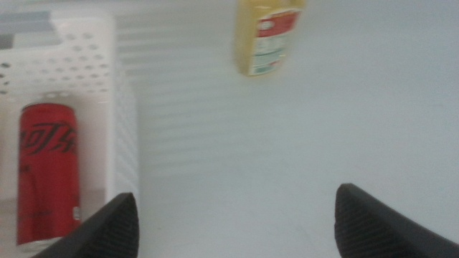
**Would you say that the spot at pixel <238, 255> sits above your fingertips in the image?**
No.

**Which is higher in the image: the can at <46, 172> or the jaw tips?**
The can at <46, 172> is higher in the image.

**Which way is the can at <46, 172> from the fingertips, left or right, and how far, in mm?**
About 174 mm left, I think.

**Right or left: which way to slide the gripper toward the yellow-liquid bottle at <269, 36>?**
Easy: right.

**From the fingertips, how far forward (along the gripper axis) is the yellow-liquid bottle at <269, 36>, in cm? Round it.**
About 26 cm, forward only.

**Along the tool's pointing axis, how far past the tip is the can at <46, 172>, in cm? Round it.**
Estimated 17 cm.

